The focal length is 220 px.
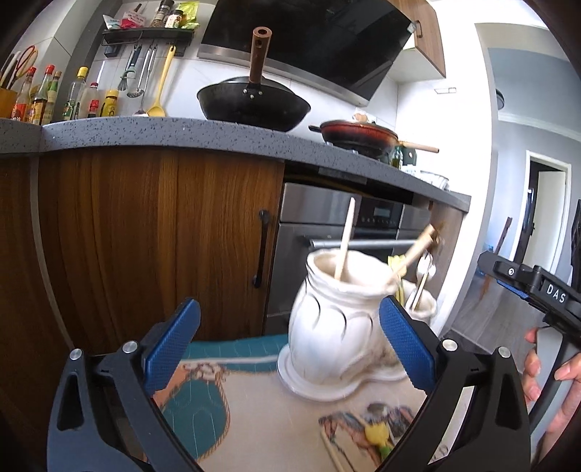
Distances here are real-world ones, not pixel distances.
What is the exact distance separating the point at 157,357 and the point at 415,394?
11.72 inches

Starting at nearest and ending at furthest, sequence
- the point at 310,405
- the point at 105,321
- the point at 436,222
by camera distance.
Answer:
1. the point at 310,405
2. the point at 105,321
3. the point at 436,222

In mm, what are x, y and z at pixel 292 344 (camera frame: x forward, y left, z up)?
(197, -5, -101)

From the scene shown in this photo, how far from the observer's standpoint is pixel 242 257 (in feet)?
1.347

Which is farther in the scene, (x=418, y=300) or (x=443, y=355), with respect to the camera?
(x=418, y=300)

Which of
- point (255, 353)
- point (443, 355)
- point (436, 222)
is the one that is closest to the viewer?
point (443, 355)

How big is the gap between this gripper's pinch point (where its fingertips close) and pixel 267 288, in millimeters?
336

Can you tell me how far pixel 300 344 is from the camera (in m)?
0.185

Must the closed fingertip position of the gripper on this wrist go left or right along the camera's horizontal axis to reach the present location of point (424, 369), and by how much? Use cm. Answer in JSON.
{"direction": "right", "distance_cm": 5.1}

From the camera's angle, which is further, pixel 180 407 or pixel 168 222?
pixel 168 222

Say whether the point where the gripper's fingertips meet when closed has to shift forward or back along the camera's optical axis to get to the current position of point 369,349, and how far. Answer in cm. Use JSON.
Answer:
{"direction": "forward", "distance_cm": 3.8}

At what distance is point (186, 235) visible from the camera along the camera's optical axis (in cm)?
34.9

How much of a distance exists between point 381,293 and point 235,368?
18.7 cm

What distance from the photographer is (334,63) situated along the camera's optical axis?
800 mm

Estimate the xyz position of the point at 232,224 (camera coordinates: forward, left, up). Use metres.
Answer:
(0.382, 0.095, 0.024)

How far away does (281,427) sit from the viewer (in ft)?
0.527

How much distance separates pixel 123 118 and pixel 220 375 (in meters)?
0.361

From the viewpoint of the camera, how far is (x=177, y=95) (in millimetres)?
680

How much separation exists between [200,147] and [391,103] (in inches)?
56.44

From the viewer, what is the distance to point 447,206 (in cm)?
76.3

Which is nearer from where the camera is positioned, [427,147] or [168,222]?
[168,222]

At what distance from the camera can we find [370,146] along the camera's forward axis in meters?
0.733

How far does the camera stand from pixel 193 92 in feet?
2.314

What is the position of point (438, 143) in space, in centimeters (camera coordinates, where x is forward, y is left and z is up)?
(98.0, -86.2, 53.8)

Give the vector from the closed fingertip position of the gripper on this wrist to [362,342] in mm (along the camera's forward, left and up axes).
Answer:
(33, -62, -52)

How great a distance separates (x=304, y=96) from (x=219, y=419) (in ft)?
3.815

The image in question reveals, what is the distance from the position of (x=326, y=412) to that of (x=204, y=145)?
37.9cm
